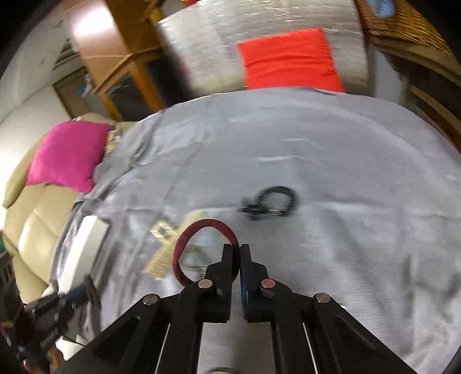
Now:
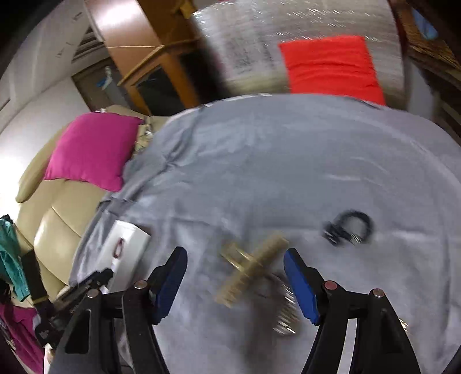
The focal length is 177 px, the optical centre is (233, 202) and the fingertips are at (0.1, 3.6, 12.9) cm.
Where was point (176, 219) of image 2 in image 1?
[129, 210]
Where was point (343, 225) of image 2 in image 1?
[261, 200]
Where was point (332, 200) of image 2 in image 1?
[259, 180]
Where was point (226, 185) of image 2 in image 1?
[170, 177]
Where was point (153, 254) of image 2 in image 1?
[109, 241]
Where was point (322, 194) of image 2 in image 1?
[249, 175]
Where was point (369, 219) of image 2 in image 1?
[293, 192]
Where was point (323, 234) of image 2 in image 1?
[241, 209]
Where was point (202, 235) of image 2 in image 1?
[146, 221]
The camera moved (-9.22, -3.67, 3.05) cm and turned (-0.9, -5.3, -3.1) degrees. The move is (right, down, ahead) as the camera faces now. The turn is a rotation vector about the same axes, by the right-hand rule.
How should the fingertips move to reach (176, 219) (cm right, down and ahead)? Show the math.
Match in image 1: (129, 210)
Lens distortion: too large to triangulate
Depth by eye ≈ 36.5 cm
Right of the camera ≈ -12.1 cm
Down from the camera ≈ 3.5 cm
Offset = (right, down, depth) - fingertips = (-12.1, 3.5, 36.5) - (0.1, 3.6, 12.9) = (-12.2, -0.1, 23.6) cm
Would closing now pinch that exact spot? no
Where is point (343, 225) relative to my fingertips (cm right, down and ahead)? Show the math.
Match in image 1: (261, 200)
Lens distortion: too large to triangulate
Depth by eye ≈ 21.9 cm
Right of the camera ≈ 15.8 cm
Down from the camera ≈ 3.3 cm
Offset = (right, down, depth) - fingertips = (15.8, 3.3, 21.9) - (0.1, 3.6, 12.9) = (15.7, -0.3, 9.0) cm
Would closing now pinch that exact spot? no
